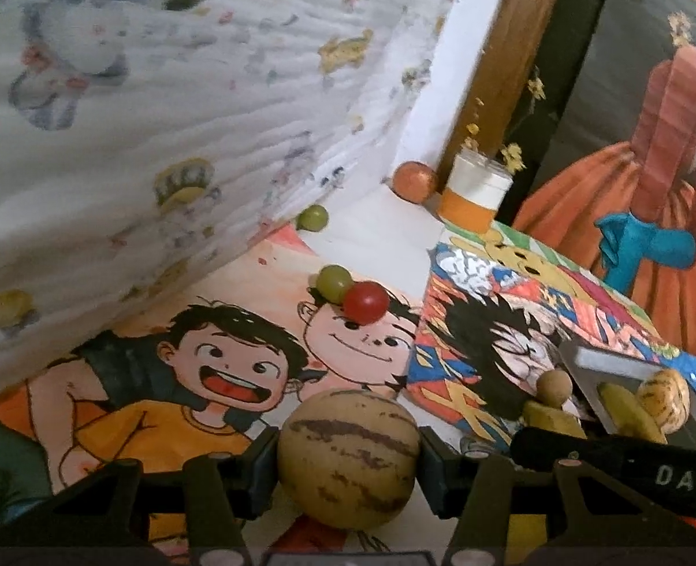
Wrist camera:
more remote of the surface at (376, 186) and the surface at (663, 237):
The surface at (663, 237).
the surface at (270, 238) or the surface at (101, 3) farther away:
The surface at (270, 238).
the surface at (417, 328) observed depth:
298 millimeters.
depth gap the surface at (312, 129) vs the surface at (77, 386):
97 millimeters.
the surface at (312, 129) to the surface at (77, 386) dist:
187 millimeters.
